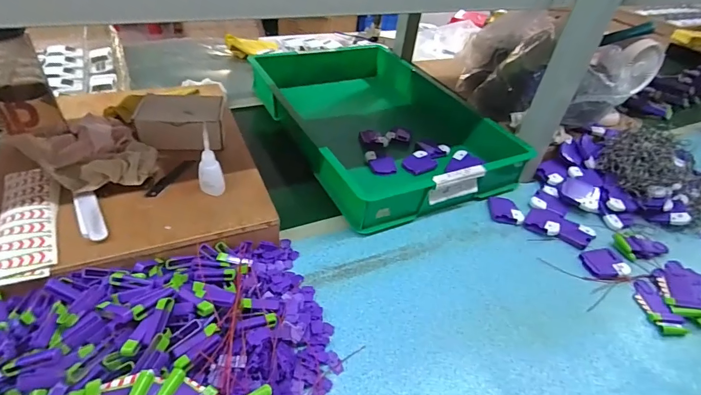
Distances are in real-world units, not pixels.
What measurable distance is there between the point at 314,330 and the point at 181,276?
0.540 feet

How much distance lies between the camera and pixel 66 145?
0.549 metres

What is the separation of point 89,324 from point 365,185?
0.369 metres

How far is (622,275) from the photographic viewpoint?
1.899 ft

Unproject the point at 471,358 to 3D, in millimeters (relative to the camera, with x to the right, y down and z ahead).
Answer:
(145, 193, 468)

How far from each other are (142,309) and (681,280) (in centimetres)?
69.9

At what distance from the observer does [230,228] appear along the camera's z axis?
507mm

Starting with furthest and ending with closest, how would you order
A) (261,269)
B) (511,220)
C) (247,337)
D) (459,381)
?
(511,220) → (261,269) → (459,381) → (247,337)

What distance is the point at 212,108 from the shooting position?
0.626 meters

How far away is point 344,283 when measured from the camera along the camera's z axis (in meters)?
0.530

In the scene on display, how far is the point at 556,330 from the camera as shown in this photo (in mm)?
504

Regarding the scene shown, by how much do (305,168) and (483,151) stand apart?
1.137 feet

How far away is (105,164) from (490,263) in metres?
0.551

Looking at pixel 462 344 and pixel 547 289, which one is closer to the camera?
pixel 462 344

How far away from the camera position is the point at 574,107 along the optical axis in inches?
27.00

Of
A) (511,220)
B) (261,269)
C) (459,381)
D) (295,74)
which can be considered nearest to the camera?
(459,381)

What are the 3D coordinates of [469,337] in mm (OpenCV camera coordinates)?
(149, 175, 490)

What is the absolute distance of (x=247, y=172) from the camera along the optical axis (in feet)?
1.932

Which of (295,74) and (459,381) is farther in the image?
(295,74)

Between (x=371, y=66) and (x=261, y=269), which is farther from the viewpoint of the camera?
(x=371, y=66)

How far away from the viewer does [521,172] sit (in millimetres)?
716

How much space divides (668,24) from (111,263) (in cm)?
180.3

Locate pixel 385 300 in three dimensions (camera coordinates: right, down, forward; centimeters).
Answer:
(4.7, 13.6, 51.6)
